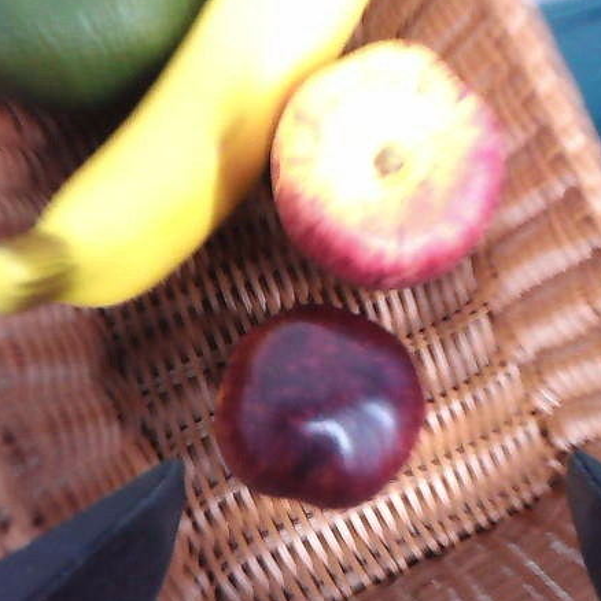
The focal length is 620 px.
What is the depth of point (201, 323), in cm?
21.8
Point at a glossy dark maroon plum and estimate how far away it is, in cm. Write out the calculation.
Position in the image: (320, 405)
Opposite edges: (222, 380), (417, 433)
Span in pixels = sqrt((417 - 222)^2 + (433 - 380)^2) = 202 px
True span: about 5.7 cm
Distance from the camera = focal length * true span / span in pixels = 620 * 5.7 / 202 = 17.5 cm
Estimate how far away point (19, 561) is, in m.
0.085
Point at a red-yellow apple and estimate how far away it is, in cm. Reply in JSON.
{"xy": [384, 161], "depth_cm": 17.0}
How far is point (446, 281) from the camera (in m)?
0.234
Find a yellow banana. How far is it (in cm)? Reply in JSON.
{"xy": [168, 151], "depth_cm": 18.1}
